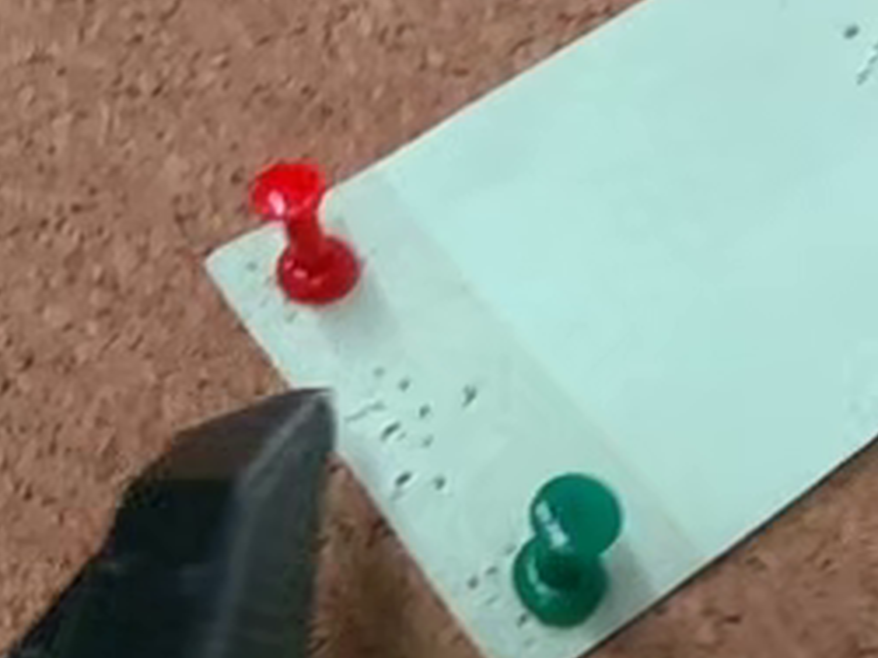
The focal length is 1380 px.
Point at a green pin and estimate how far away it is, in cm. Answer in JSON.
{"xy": [568, 544], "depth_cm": 10.5}
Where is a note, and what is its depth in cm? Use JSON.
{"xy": [736, 253], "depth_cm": 13.0}
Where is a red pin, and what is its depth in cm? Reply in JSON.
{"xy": [299, 232], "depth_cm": 12.2}
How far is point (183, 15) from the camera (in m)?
0.15
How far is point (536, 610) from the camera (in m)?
0.11
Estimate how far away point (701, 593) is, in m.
0.11
